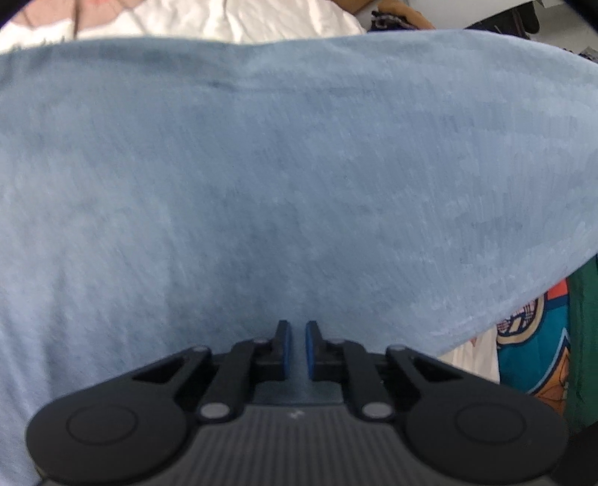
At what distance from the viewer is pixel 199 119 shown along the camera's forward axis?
17.5 centimetres

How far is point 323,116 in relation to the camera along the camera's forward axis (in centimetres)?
17.9

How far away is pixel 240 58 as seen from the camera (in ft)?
0.593

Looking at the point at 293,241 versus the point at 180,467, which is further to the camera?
the point at 293,241

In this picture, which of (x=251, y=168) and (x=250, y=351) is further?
(x=251, y=168)

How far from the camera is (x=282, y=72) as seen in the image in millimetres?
181

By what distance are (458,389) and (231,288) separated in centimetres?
11.8

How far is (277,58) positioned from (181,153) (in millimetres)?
115

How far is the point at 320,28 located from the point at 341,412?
0.416 metres

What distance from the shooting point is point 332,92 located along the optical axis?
0.184 meters

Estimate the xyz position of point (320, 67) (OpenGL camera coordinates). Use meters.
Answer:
(0.017, 0.150, -0.185)

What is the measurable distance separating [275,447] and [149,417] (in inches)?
1.25

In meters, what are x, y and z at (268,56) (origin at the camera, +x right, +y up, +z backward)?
(-0.026, 0.164, -0.186)

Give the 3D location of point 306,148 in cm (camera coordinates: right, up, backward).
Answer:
(0.4, 6.7, -16.7)

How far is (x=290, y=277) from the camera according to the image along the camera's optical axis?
15.2 centimetres

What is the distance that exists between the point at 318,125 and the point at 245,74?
0.247 feet

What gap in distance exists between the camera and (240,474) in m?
0.039

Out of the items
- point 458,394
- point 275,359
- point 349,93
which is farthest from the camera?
point 349,93

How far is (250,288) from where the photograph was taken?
0.147m

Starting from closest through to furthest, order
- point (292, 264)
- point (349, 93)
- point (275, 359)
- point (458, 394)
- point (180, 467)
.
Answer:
point (180, 467), point (458, 394), point (275, 359), point (292, 264), point (349, 93)

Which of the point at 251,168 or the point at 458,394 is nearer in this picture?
the point at 458,394

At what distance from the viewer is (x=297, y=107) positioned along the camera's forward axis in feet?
0.588

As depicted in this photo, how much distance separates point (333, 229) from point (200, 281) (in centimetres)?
8.1
